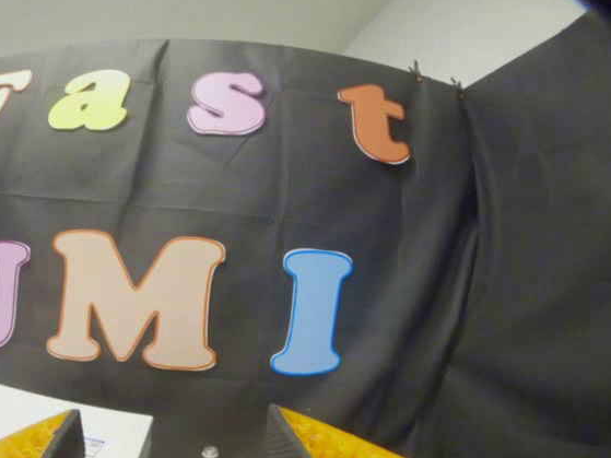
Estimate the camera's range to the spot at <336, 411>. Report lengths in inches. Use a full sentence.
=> From the lens, the spot at <336, 411> is about 27.5 in away.
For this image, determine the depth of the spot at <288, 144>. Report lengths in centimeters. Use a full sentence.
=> From the lens, the spot at <288, 144> is about 80.0 cm away.
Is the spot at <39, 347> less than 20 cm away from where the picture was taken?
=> No.
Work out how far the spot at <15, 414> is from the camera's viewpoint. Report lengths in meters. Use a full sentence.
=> The spot at <15, 414> appears at a camera distance of 0.333 m.
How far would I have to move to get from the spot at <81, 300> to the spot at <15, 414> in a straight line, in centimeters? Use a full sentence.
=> From the spot at <81, 300> to the spot at <15, 414> it is 30.5 cm.
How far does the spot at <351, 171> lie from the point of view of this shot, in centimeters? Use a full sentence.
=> The spot at <351, 171> lies at roughly 82.8 cm from the camera.
